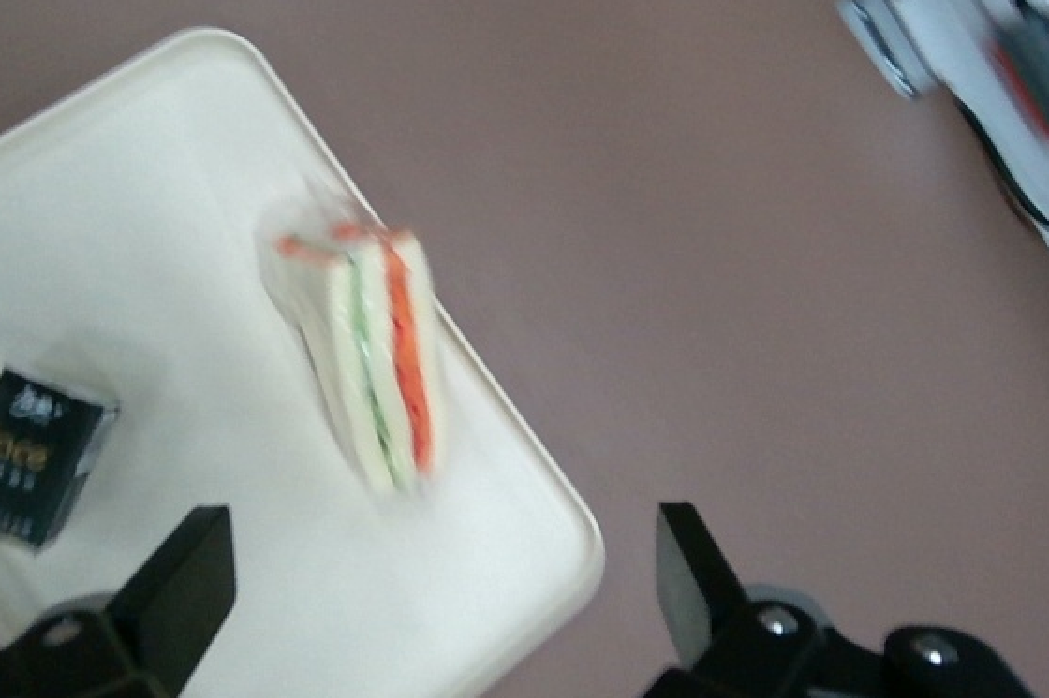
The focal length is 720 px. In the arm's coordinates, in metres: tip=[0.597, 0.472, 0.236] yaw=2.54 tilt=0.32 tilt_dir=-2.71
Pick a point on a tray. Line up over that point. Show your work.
Tray: pixel (133, 244)
Spot straight below the gripper: (410, 427)
Offset right in the image ≈ -0.145 m
Offset up in the image ≈ 0.098 m
Image right, in the arm's axes = (cos(yaw), sin(yaw)) = (cos(2.54), sin(2.54)) = (-0.824, 0.566)
Image up, in the arm's axes = (-sin(yaw), cos(yaw)) = (-0.566, -0.824)
Move = offset right × image right + offset up × image up = -0.145 × (-0.824, 0.566) + 0.098 × (-0.566, -0.824) = (0.064, -0.163) m
Goal = tip + move = (0.597, 0.472) + (0.064, -0.163) = (0.661, 0.309) m
Length of the move = √(0.064² + (-0.163)²) = 0.175 m
Already lined up (within 0.02 m)? 0.175 ≥ 0.02, so no
